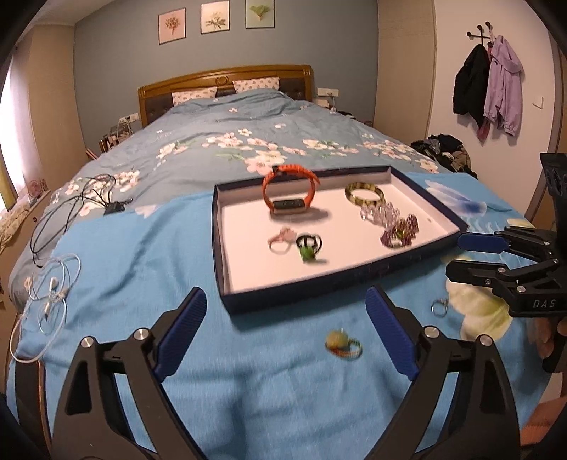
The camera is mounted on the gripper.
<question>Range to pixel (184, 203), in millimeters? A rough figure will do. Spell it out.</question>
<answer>three hundred three millimetres</answer>
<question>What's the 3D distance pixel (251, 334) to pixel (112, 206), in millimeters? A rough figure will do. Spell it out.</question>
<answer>six hundred ten millimetres</answer>
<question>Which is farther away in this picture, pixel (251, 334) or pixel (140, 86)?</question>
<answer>pixel (140, 86)</answer>
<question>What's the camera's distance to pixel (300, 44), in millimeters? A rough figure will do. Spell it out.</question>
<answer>one thousand six hundred sixty-two millimetres</answer>
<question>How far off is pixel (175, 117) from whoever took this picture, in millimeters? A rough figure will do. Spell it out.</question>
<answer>one thousand three hundred sixty-six millimetres</answer>
